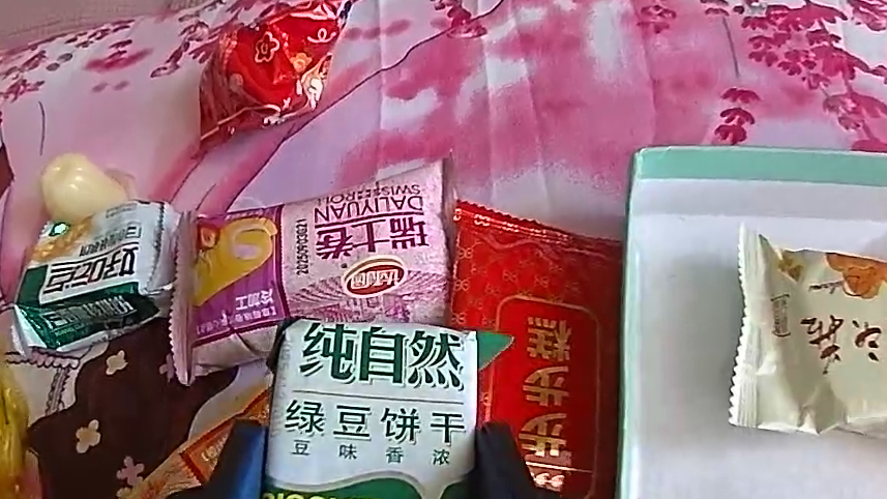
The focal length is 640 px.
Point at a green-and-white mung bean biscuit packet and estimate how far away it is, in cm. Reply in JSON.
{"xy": [367, 472], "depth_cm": 10.8}
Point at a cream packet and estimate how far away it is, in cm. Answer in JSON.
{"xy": [849, 348], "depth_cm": 14.1}
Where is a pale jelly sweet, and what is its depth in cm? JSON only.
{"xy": [77, 187], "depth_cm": 25.3}
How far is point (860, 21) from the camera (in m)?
0.219
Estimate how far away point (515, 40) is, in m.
0.268
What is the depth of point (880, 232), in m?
0.172
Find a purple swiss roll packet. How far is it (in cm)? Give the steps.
Pixel: (320, 265)
Endpoints: (189, 293), (448, 240)
Size in pixels = sqrt((448 - 189)^2 + (293 - 240)^2) = 264 px
Physical size: about 8.6 cm
Distance = focal length * physical size / size in pixels = 640 * 8.6 / 264 = 20.8 cm
